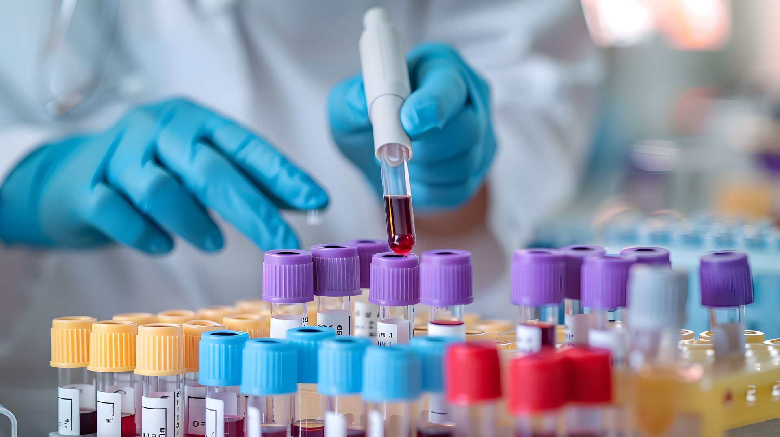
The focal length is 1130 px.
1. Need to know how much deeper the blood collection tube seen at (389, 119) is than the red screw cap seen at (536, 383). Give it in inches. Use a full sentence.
Along the optical axis, the blood collection tube seen at (389, 119) is offset behind the red screw cap seen at (536, 383) by 4.7 inches.
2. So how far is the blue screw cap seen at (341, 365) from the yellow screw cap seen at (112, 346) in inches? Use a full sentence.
In the real scene, the blue screw cap seen at (341, 365) and the yellow screw cap seen at (112, 346) are separated by 3.8 inches, point to point.
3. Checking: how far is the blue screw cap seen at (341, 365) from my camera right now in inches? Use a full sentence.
The camera is separated from the blue screw cap seen at (341, 365) by 14.0 inches.
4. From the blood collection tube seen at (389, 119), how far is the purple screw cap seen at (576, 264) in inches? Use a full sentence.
The 3D distance between the blood collection tube seen at (389, 119) and the purple screw cap seen at (576, 264) comes to 3.9 inches.
